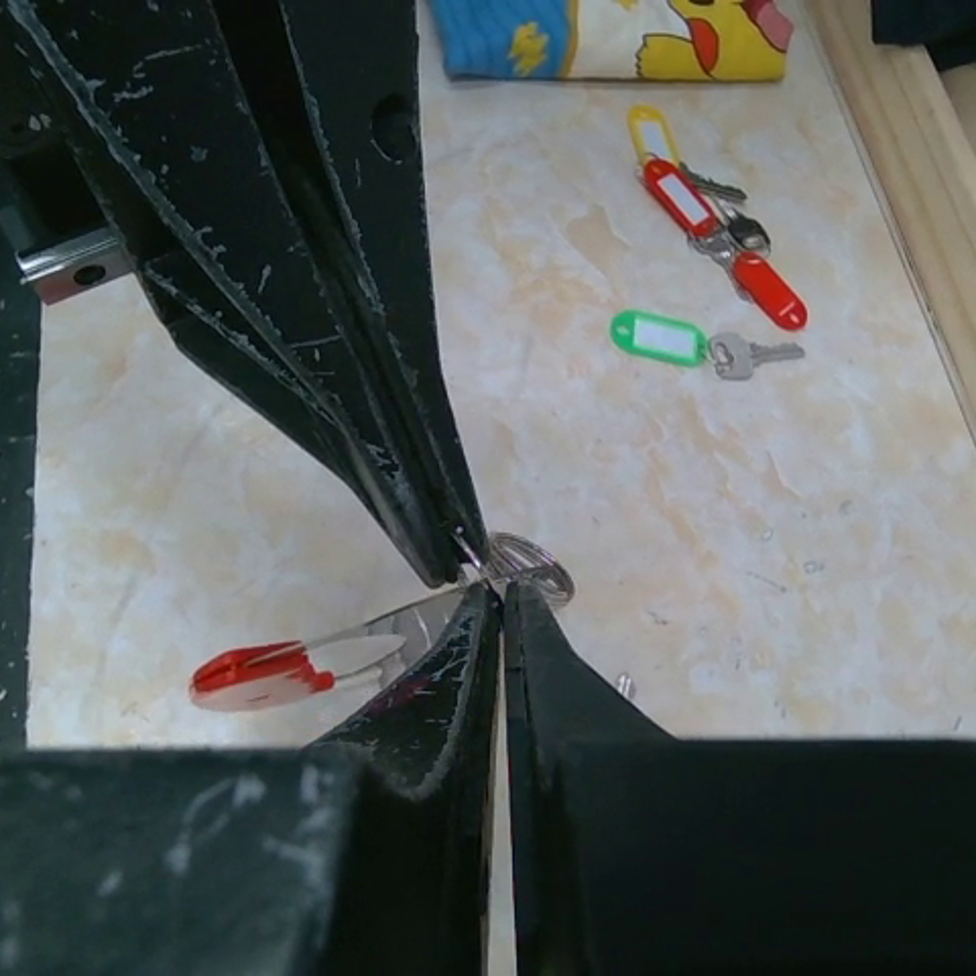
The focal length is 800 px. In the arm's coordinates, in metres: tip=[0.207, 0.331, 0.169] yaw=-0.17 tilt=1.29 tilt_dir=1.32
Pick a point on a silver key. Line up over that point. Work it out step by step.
Silver key: at (739, 356)
Spot straight below the gripper: (396, 718)
Offset right in the image ≈ 0.152 m
Offset up in the image ≈ 0.174 m
Image right, in the arm's axes = (cos(yaw), sin(yaw)) = (cos(-0.17), sin(-0.17)) = (0.986, -0.169)
Image up, in the arm's axes = (-sin(yaw), cos(yaw)) = (0.169, 0.986)
Move = offset right × image right + offset up × image up = 0.152 × (0.986, -0.169) + 0.174 × (0.169, 0.986) = (0.179, 0.146) m
Goal = tip + move = (0.207, 0.331) + (0.179, 0.146) = (0.386, 0.477) m
Distance to move = √(0.179² + 0.146²) = 0.231 m
Lined up before the move (within 0.02 m)? 0.231 ≥ 0.02, so no
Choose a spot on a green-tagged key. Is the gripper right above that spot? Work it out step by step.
Green-tagged key: at (657, 336)
Spot straight below the gripper: (396, 718)
Offset right in the image ≈ 0.109 m
Offset up in the image ≈ 0.178 m
Image right, in the arm's axes = (cos(yaw), sin(yaw)) = (cos(-0.17), sin(-0.17)) = (0.986, -0.169)
Image up, in the arm's axes = (-sin(yaw), cos(yaw)) = (0.169, 0.986)
Move = offset right × image right + offset up × image up = 0.109 × (0.986, -0.169) + 0.178 × (0.169, 0.986) = (0.138, 0.157) m
Goal = tip + move = (0.207, 0.331) + (0.138, 0.157) = (0.345, 0.488) m
Distance to move = √(0.138² + 0.157²) = 0.209 m
Lined up (within 0.02 m)? 0.209 ≥ 0.02, so no
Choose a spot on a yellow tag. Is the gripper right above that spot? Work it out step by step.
Yellow tag: at (653, 137)
Spot straight below the gripper: (396, 718)
Offset right in the image ≈ 0.114 m
Offset up in the image ≈ 0.304 m
Image right, in the arm's axes = (cos(yaw), sin(yaw)) = (cos(-0.17), sin(-0.17)) = (0.986, -0.169)
Image up, in the arm's axes = (-sin(yaw), cos(yaw)) = (0.169, 0.986)
Move = offset right × image right + offset up × image up = 0.114 × (0.986, -0.169) + 0.304 × (0.169, 0.986) = (0.164, 0.280) m
Goal = tip + move = (0.207, 0.331) + (0.164, 0.280) = (0.371, 0.611) m
Distance to move = √(0.164² + 0.280²) = 0.324 m
Lined up (within 0.02 m)? 0.324 ≥ 0.02, so no
